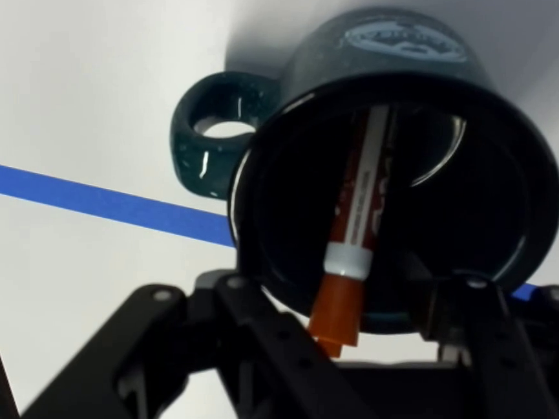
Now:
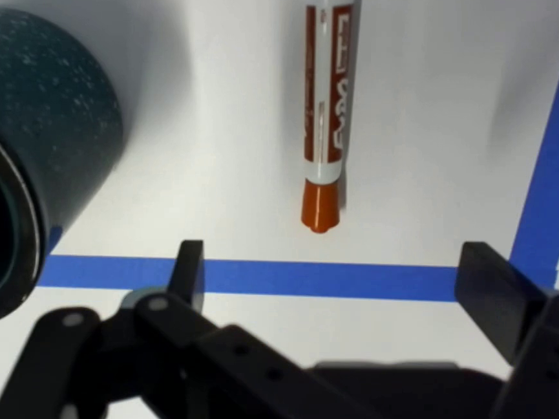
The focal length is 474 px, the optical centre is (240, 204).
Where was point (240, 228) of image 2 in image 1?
hidden
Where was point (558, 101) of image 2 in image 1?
out of view
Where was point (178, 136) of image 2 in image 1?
hidden
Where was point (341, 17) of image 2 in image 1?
out of view
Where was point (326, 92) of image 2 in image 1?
out of view
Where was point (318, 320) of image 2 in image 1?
hidden
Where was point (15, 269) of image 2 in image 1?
moved
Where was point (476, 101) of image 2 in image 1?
out of view
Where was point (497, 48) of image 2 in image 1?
out of view
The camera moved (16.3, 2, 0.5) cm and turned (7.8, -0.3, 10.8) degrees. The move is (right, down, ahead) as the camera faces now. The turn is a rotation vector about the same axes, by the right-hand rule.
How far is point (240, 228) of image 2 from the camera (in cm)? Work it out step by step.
In image 1: hidden, so can't triangulate
Depth by eye ≈ 24.7 cm
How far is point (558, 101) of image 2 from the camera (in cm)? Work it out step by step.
In image 1: out of view, so can't triangulate
Depth by eye ≈ 19.4 cm
